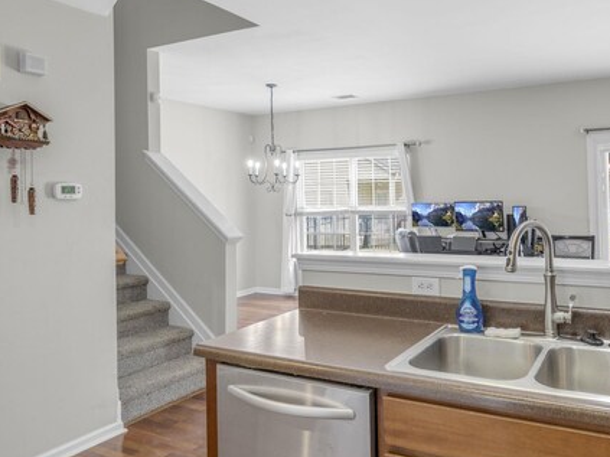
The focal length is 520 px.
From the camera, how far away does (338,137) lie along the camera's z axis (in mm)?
6854

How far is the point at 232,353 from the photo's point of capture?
1.66 metres

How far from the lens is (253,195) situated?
761cm

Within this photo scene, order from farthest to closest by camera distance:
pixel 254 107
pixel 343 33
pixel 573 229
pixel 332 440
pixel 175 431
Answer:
pixel 254 107
pixel 573 229
pixel 343 33
pixel 175 431
pixel 332 440

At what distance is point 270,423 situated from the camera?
1.57 meters

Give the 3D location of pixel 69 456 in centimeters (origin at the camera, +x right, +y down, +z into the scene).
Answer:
(-121, 118, 295)

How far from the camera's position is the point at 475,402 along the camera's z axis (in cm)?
124

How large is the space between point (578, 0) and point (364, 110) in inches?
147

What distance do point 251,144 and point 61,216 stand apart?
190 inches

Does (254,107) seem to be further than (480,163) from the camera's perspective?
Yes

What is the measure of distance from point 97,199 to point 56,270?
0.43 metres

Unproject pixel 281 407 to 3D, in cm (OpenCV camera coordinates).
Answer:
(-6, 51, 153)

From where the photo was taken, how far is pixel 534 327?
1687 millimetres

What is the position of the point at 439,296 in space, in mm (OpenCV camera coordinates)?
(505, 254, 1919)

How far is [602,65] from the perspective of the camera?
4494 millimetres

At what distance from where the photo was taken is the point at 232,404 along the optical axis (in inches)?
65.4

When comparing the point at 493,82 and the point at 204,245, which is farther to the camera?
the point at 493,82

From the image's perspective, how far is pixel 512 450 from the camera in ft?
3.93

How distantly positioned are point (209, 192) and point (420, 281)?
17.3 ft

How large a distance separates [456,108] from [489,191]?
3.44 feet

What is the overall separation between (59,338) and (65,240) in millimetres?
512

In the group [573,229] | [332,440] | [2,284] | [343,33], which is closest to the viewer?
[332,440]

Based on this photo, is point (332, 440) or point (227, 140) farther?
point (227, 140)
